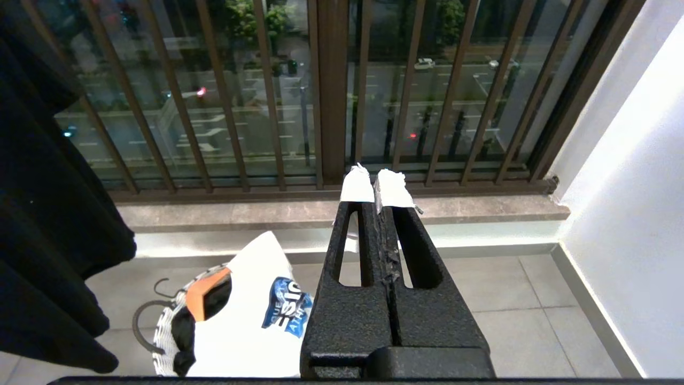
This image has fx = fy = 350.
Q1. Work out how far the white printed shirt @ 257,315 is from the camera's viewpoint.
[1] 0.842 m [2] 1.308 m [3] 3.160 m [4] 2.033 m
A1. 1

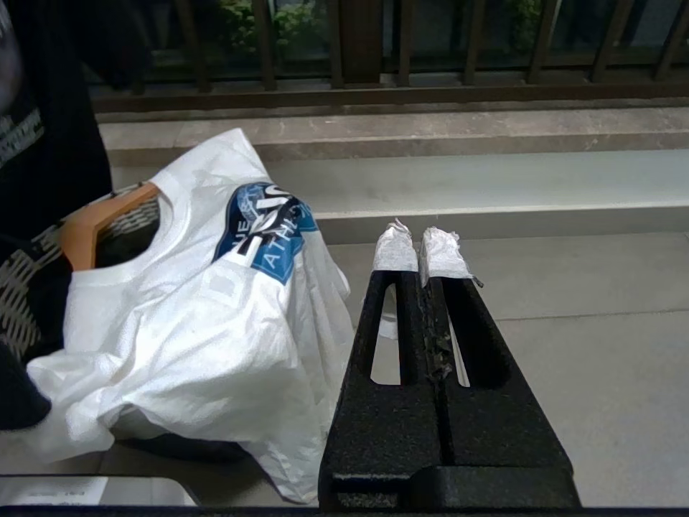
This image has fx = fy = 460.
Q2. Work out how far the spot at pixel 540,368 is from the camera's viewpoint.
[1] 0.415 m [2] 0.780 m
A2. 2

